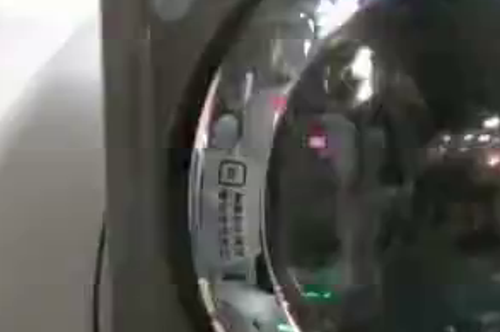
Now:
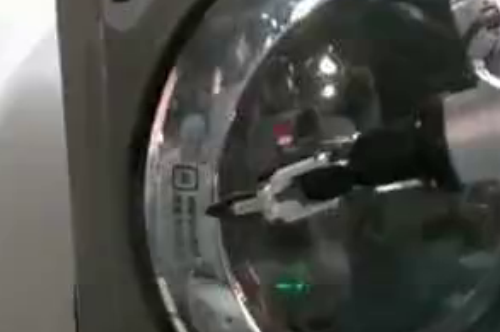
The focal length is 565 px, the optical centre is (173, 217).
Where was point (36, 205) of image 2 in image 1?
[59, 203]
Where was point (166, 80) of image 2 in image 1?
[211, 77]
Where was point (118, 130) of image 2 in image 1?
[160, 122]
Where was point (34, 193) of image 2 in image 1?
[58, 190]
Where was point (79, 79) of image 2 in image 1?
[122, 69]
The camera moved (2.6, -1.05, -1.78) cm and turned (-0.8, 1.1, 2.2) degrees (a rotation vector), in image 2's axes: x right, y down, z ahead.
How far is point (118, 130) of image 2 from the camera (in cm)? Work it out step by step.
In image 1: (160, 122)
Lens distortion: small
Corrected for the turn = (160, 122) rotated by (0.8, -1.1, -2.2) degrees = (145, 115)
Disparity in x = 145 - 118 = 27 px
Pixels from centre = 145 - 173 = -28 px
Depth = (focal length · move right - pixels from centre · move ahead) / disparity = (565 · 2.6 - (-28) · (-1.78)) / 27 = (1469 - 49.84) / 27 = 1419.16 / 27 = 52.6 cm
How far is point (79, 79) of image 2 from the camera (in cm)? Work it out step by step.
In image 1: (122, 69)
Lens distortion: small
Corrected for the turn = (122, 69) rotated by (0.8, -1.1, -2.2) degrees = (105, 63)
Disparity in x = 105 - 79 = 26 px
Pixels from centre = 105 - 173 = -68 px
Depth = (focal length · move right - pixels from centre · move ahead) / disparity = (565 · 2.6 - (-68) · (-1.78)) / 26 = (1469 - 121.04) / 26 = 1347.96 / 26 = 51.8 cm
